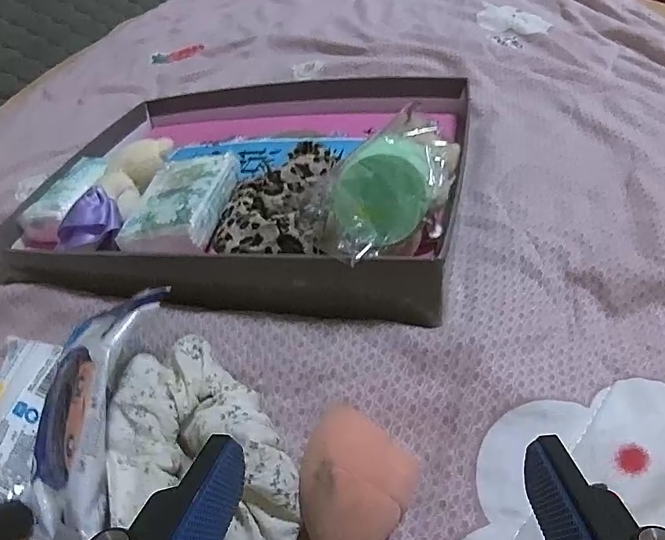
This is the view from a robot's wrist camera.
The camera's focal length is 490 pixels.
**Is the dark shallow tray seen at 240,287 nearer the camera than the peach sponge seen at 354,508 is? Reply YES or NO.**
NO

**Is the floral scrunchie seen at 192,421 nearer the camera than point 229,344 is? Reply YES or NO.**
YES

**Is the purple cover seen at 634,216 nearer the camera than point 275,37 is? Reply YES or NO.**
YES

